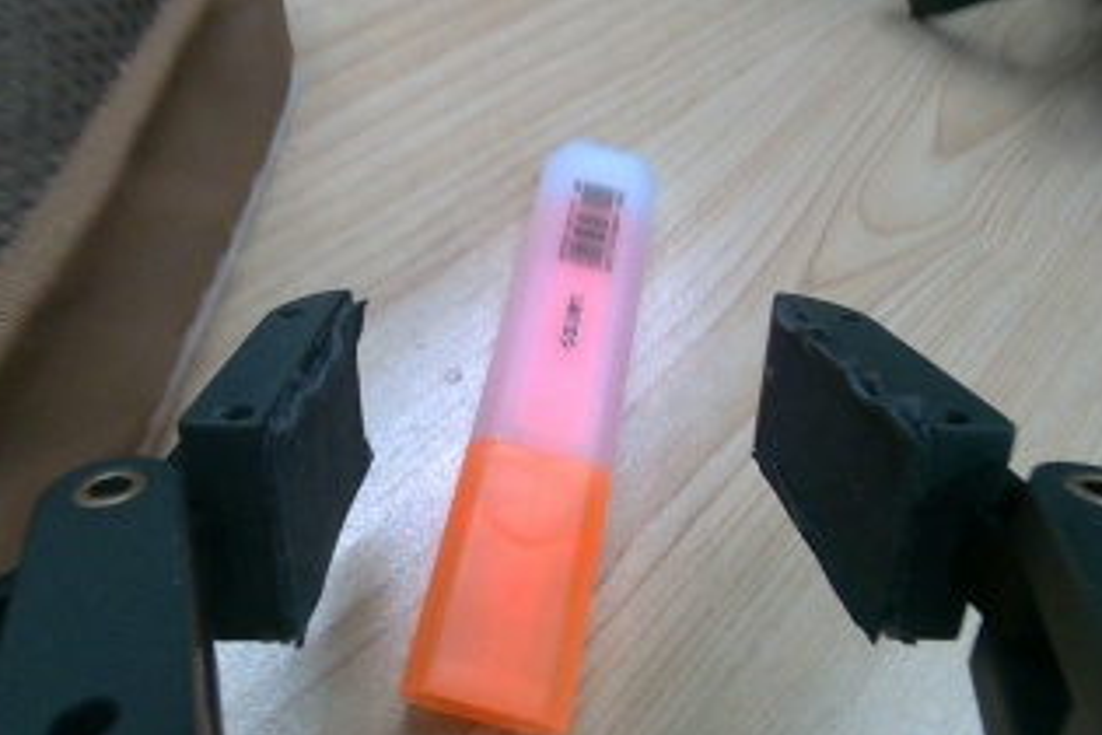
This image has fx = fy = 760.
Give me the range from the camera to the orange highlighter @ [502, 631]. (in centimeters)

11.0 centimeters

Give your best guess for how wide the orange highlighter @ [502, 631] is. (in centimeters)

2.4 centimeters

